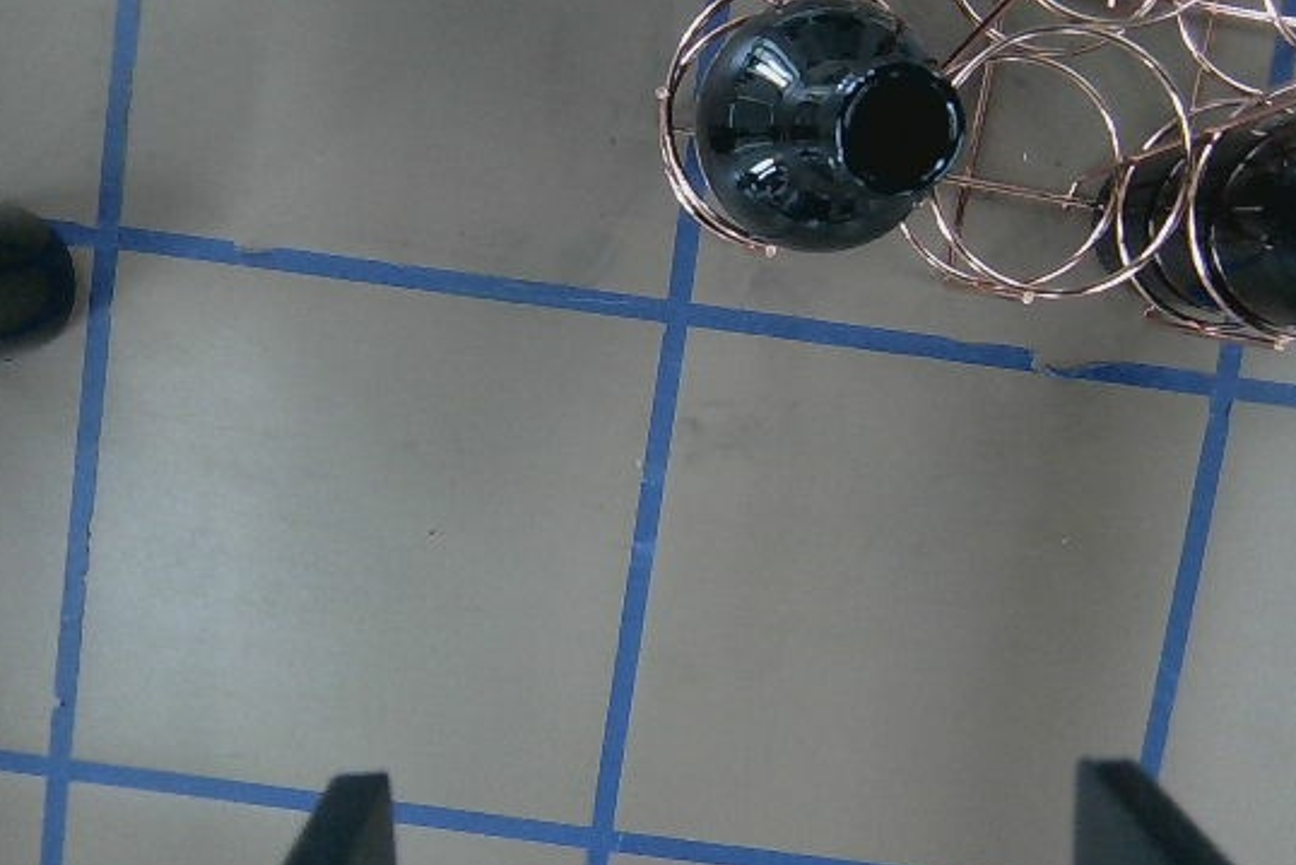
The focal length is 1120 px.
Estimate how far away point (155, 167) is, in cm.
47.4
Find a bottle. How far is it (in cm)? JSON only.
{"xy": [827, 119], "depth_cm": 22.7}
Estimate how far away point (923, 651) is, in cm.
49.3
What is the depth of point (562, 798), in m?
0.501
